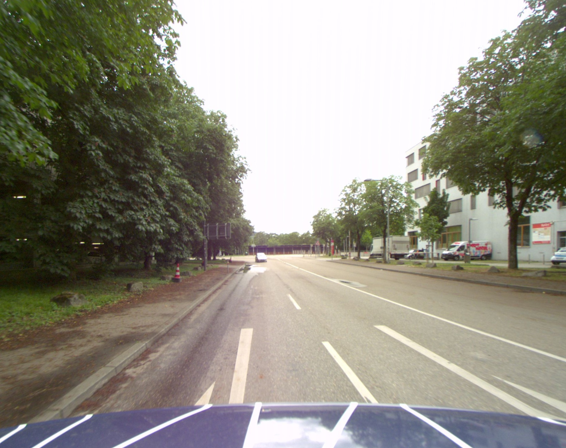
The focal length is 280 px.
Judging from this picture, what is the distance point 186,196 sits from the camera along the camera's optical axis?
11.9 m

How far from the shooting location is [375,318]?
289 inches

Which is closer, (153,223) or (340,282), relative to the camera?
(153,223)

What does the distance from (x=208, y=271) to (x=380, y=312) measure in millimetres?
17428

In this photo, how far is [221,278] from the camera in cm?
1753

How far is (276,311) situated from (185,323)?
280 centimetres

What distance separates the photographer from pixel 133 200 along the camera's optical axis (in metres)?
8.69

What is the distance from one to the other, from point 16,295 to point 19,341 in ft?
14.2

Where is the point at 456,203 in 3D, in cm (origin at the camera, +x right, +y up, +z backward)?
(2535, 272, -4504)

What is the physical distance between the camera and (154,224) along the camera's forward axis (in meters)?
9.24

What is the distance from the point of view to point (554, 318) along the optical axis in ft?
24.4

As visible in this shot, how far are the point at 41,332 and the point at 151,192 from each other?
6.15 metres

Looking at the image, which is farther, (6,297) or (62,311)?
(6,297)

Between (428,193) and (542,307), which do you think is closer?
(542,307)

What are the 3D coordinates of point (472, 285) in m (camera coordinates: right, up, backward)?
(8.81, -2.97, -13.84)

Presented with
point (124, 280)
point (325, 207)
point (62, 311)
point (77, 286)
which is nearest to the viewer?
point (62, 311)

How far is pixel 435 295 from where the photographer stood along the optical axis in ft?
36.8

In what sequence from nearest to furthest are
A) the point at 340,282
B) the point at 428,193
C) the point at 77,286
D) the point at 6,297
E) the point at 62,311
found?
the point at 62,311
the point at 6,297
the point at 77,286
the point at 340,282
the point at 428,193

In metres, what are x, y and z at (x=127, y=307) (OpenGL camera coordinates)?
(-4.61, -2.45, -7.70)

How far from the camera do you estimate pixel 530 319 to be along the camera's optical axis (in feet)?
23.9

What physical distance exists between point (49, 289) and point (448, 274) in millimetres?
20365

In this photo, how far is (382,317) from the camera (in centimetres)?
757

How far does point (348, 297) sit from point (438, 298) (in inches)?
123
